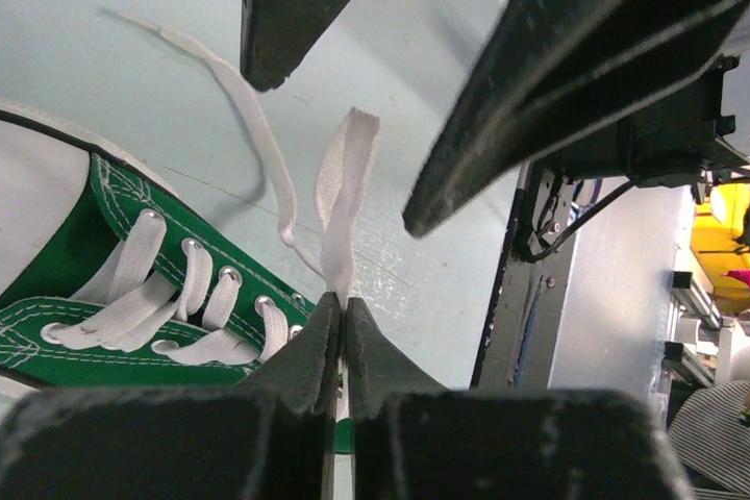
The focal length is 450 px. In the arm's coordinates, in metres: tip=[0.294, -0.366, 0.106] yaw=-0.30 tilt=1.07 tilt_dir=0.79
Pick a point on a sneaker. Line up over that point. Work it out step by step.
Sneaker: at (81, 286)
Going straight down, the gripper lands at: (279, 296)
Error right in the picture ≈ -0.068 m
Error up in the picture ≈ 0.006 m
Picture right, in the arm's axes = (cos(yaw), sin(yaw)) = (cos(-0.30), sin(-0.30)) = (0.955, -0.296)
Picture up, in the arm's axes = (-sin(yaw), cos(yaw)) = (0.296, 0.955)
Move = error right × picture right + error up × picture up = -0.068 × (0.955, -0.296) + 0.006 × (0.296, 0.955) = (-0.063, 0.026) m
Goal = tip + move = (0.294, -0.366) + (-0.063, 0.026) = (0.231, -0.340) m
Length of the move = √((-0.063)² + 0.026²) = 0.068 m
Lined up before the move (within 0.02 m)? 0.068 ≥ 0.02, so no
